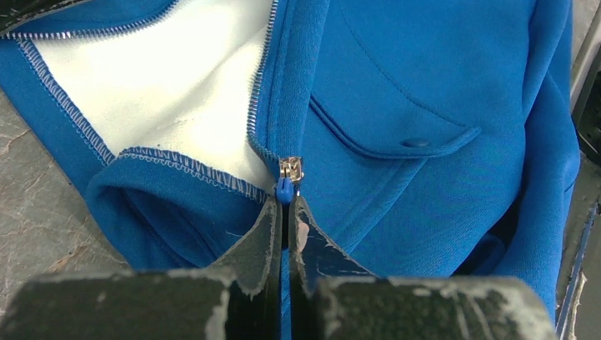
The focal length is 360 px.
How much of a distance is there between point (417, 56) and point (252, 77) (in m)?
0.150

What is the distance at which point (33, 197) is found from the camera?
0.162 metres

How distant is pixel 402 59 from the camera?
0.887 feet

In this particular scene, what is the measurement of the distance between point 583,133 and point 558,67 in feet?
0.219

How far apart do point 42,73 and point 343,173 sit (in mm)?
171

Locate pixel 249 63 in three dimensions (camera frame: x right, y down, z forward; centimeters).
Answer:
(-2.7, -5.7, 19.0)

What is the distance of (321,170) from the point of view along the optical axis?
21.6cm

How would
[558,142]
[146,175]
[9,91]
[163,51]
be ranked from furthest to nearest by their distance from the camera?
[558,142]
[163,51]
[9,91]
[146,175]

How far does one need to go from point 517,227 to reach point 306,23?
16.4cm

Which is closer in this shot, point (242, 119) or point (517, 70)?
point (242, 119)

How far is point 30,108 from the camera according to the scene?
0.170 meters

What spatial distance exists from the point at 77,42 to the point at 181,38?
0.056 metres

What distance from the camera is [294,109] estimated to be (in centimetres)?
17.5

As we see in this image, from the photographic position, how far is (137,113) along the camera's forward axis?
0.625ft

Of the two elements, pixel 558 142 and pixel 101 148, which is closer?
pixel 101 148

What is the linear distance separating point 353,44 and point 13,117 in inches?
8.23

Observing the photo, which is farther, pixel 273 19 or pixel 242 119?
pixel 273 19

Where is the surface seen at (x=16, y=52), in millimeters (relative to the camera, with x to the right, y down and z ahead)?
(-143, -59, 174)

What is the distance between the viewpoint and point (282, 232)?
0.112m

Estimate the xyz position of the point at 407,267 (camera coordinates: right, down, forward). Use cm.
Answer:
(5.2, 4.8, 17.8)

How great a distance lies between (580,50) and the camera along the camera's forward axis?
1.338 feet

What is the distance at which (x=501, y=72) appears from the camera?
0.271 m

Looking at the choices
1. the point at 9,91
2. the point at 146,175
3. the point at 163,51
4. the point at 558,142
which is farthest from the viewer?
the point at 558,142
